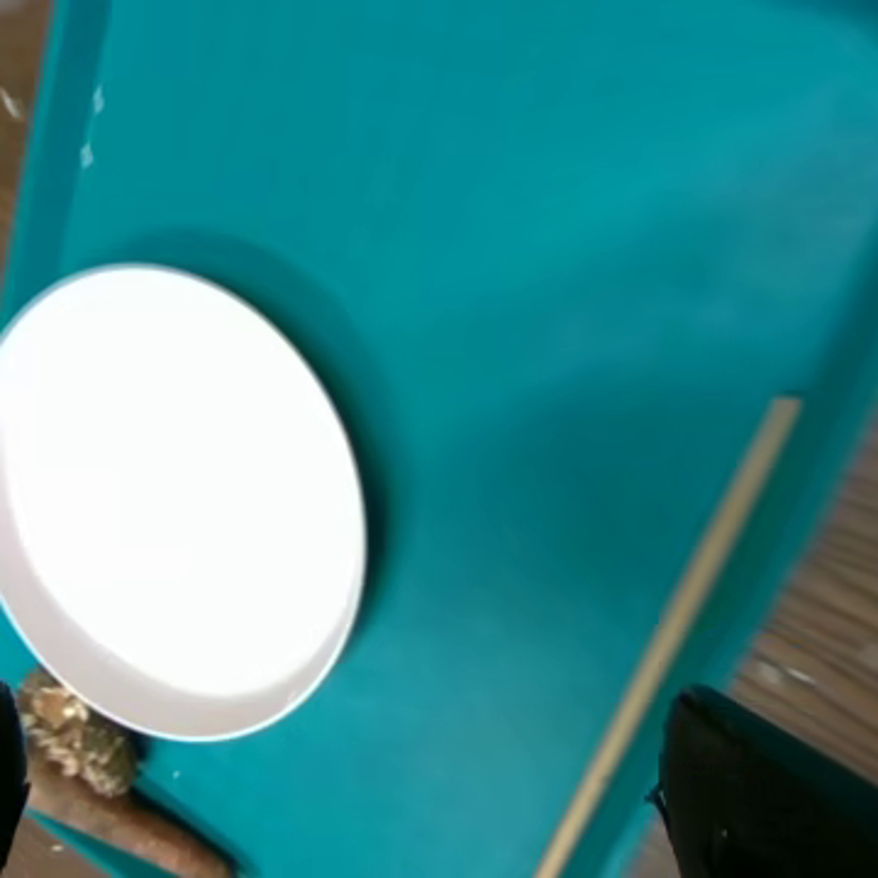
[INFO] the thin wooden stick left/right of gripper: right
[INFO] the teal tray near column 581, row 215 vertical offset from gripper line, end-effector frame: up by 3.0 centimetres
[INFO] the teal tray lateral offset from jaws: right by 7.7 centimetres
